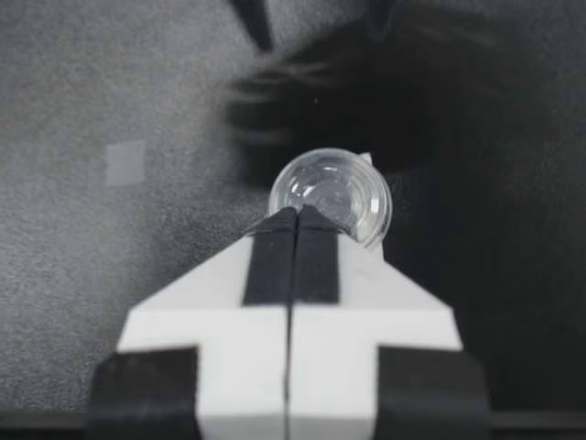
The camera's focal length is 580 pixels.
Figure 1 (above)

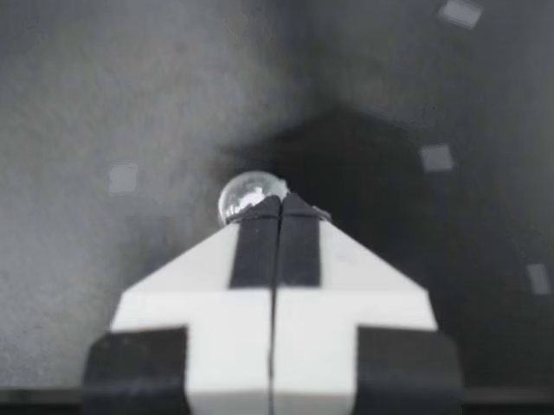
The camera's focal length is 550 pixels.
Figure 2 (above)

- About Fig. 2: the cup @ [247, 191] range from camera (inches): 15
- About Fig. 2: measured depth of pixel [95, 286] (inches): 14
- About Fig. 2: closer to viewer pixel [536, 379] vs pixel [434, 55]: pixel [536, 379]
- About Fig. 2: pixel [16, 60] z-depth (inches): 18
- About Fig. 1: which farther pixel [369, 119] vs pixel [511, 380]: pixel [369, 119]
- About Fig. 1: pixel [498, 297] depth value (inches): 9
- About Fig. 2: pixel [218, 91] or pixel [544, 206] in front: pixel [544, 206]
